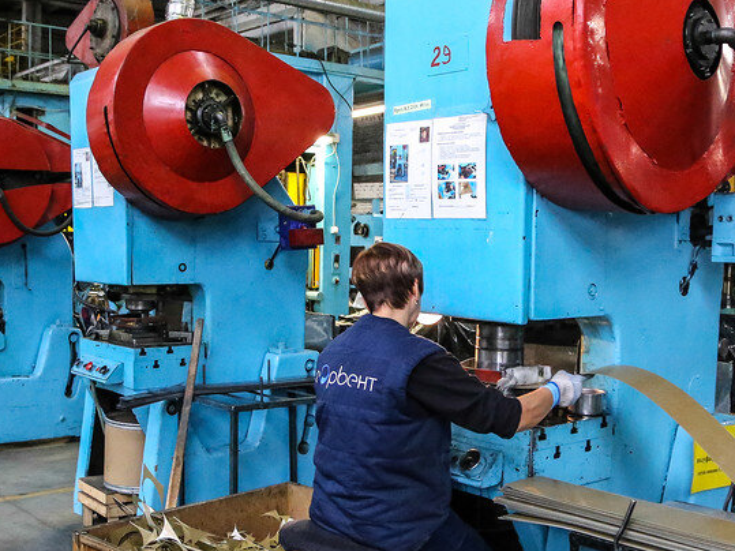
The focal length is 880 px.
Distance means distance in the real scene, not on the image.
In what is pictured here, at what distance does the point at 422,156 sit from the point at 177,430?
2.07 m

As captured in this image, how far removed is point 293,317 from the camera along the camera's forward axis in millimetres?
4743

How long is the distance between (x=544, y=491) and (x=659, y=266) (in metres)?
0.86

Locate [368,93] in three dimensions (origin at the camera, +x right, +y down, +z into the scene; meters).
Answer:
(0.01, -1.92, 9.44)

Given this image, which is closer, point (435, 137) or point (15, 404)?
point (435, 137)

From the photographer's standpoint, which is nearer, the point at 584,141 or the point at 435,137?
the point at 584,141

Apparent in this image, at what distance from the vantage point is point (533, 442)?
2.46m

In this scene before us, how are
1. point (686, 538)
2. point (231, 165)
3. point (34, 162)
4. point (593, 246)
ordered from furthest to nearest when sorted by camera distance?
point (34, 162), point (231, 165), point (593, 246), point (686, 538)

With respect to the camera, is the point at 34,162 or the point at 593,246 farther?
the point at 34,162

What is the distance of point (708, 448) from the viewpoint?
88.5 inches

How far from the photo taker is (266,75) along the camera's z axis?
13.6 feet

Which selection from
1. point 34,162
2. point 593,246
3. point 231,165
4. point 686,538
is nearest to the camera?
point 686,538

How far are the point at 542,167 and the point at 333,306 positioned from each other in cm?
363

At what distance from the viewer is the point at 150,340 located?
4.20m

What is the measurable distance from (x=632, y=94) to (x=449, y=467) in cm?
109

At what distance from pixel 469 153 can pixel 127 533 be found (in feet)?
6.42

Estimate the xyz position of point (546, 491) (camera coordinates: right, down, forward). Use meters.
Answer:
(0.48, 0.58, 2.36)

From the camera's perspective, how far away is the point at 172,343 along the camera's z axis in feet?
13.9

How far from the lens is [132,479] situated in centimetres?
418

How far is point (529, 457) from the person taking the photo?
8.08ft

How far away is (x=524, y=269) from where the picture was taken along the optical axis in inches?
95.0

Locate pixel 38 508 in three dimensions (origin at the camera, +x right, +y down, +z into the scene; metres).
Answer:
(-1.84, 1.30, 4.84)

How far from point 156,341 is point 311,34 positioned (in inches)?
179
